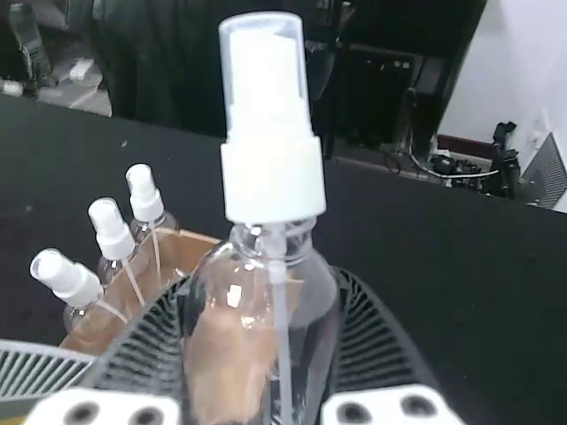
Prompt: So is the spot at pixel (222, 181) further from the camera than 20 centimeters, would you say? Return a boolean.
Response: True

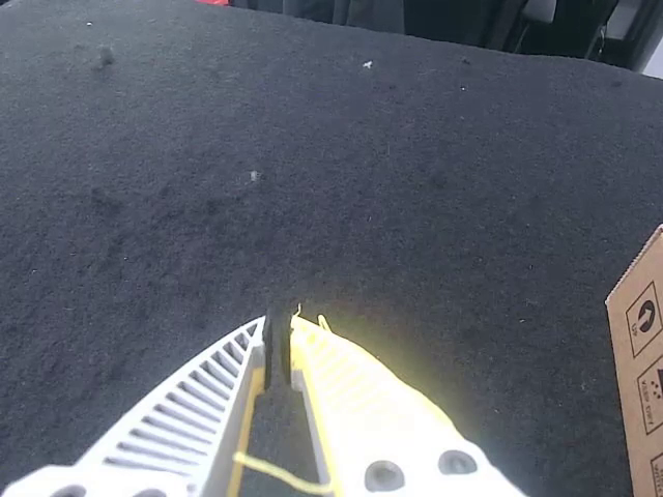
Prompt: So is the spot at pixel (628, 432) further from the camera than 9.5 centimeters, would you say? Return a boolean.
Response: True

